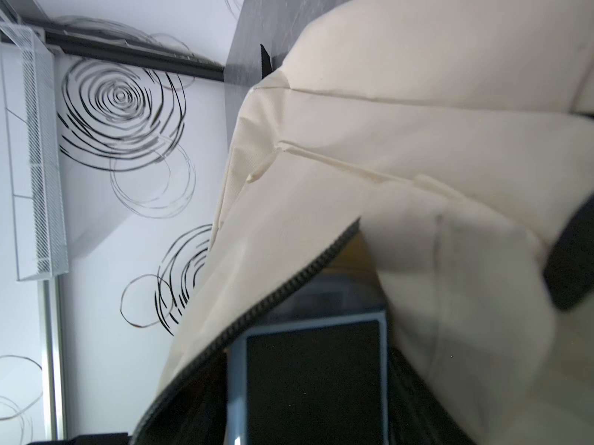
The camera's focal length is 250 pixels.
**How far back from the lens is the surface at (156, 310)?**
65.0 centimetres.

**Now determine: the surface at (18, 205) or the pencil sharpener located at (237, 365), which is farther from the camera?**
The surface at (18, 205) is farther.

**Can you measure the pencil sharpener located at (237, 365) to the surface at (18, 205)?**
I'd say 74.8 centimetres.

